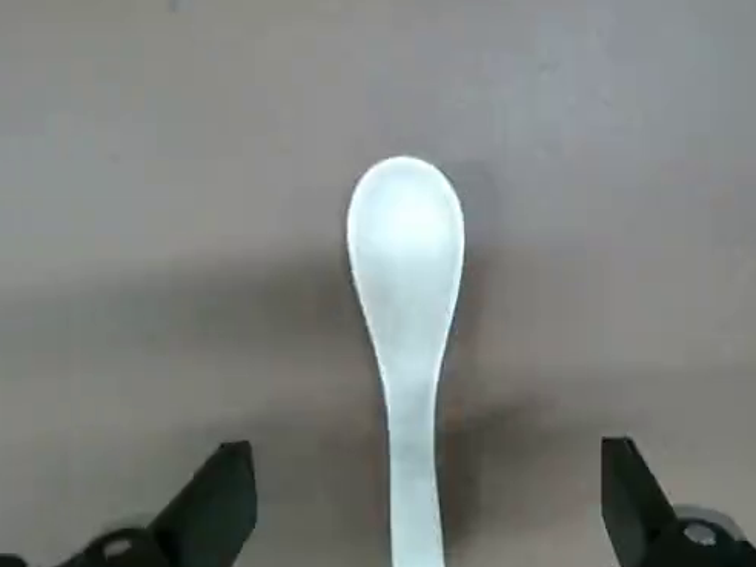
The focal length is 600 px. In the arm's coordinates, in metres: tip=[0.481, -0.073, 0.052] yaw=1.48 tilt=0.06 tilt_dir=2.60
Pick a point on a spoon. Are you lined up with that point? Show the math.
Spoon: pixel (406, 309)
Spot straight below the gripper: (437, 398)
Error right in the image ≈ -0.009 m
Error up in the image ≈ 0.029 m
Image right, in the arm's axes = (cos(yaw), sin(yaw)) = (cos(1.48), sin(1.48)) = (0.091, 0.996)
Image up, in the arm's axes = (-sin(yaw), cos(yaw)) = (-0.996, 0.091)
Move = error right × image right + error up × image up = -0.009 × (0.091, 0.996) + 0.029 × (-0.996, 0.091) = (-0.030, -0.006) m
New position = tip + move = (0.481, -0.073) + (-0.030, -0.006) = (0.451, -0.079) m
Length of the move = √((-0.030)² + (-0.006)²) = 0.031 m
Lined up (within 0.02 m)? 0.031 ≥ 0.02, so no
